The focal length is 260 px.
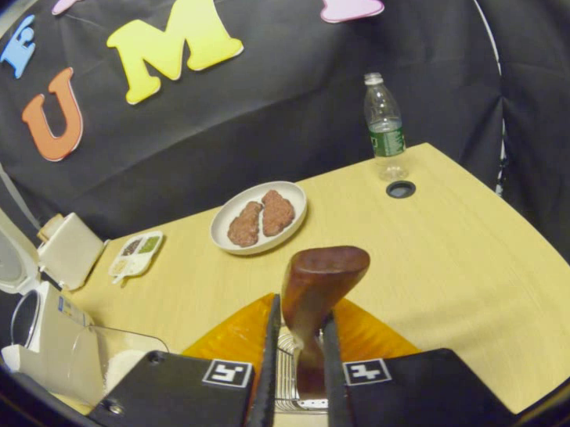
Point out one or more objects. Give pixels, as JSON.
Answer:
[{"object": "holder", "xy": [287, 380]}, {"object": "spoon", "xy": [315, 285]}]

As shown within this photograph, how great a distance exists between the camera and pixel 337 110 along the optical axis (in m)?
0.573

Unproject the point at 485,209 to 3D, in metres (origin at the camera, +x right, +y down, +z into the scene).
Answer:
(0.306, 0.000, 0.297)

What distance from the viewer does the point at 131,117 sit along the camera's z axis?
0.556 m

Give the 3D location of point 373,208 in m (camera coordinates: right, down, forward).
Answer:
(0.149, -0.008, 0.407)

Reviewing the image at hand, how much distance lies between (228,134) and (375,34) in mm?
486

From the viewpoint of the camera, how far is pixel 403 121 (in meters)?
0.578

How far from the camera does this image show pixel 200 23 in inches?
17.25

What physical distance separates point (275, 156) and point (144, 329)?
21.41 inches

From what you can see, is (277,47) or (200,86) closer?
(277,47)

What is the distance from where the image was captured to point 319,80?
529mm

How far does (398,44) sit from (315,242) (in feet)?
1.954

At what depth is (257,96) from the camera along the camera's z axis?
55.1cm

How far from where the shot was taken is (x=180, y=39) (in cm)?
45.9

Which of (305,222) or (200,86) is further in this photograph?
(200,86)

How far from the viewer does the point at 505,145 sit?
0.575 meters

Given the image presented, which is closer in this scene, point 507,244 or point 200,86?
point 507,244
